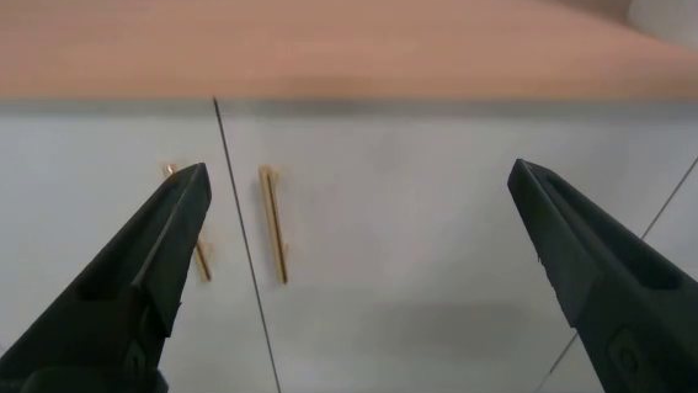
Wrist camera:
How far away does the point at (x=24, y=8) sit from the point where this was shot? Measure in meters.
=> The depth is 0.395 m.
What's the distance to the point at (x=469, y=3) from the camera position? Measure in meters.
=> About 0.419 m from the camera.
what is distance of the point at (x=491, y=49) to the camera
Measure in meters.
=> Its depth is about 0.314 m.
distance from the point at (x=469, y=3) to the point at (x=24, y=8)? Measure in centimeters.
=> Roughly 46.7 cm.
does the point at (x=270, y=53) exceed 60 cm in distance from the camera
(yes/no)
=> No
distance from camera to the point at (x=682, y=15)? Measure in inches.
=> It's about 13.0 in away.
